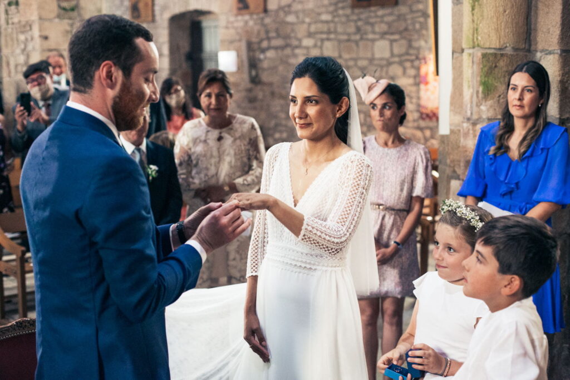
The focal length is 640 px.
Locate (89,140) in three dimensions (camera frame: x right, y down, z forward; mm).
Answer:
(-485, -123, 1581)

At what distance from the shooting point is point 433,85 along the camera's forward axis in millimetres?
10312

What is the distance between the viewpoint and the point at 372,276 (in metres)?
2.74

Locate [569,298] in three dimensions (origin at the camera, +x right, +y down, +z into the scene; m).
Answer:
(1.55, 0.59, 3.47)

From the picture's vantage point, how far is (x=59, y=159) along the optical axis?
1.56 meters

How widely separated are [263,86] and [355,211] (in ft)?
33.4

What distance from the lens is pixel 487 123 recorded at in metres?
3.56

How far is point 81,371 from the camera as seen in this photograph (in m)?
1.62

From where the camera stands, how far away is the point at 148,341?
1704 millimetres

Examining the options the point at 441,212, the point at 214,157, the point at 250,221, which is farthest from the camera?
the point at 214,157

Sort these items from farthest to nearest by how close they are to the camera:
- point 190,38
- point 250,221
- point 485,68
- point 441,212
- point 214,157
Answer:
point 190,38 → point 214,157 → point 485,68 → point 441,212 → point 250,221

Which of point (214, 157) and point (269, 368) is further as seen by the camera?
point (214, 157)

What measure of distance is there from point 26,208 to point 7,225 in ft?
11.5

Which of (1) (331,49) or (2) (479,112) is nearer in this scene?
(2) (479,112)

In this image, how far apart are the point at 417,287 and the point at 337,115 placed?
754 mm

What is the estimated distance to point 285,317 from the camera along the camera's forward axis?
2330 millimetres

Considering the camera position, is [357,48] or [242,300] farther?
[357,48]

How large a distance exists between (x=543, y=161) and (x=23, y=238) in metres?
4.52

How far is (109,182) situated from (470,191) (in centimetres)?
223

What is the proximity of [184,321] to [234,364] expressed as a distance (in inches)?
17.1

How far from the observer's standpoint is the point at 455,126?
413 cm

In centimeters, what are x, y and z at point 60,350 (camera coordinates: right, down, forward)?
(-58, 41, 164)

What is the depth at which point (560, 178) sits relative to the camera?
9.83ft
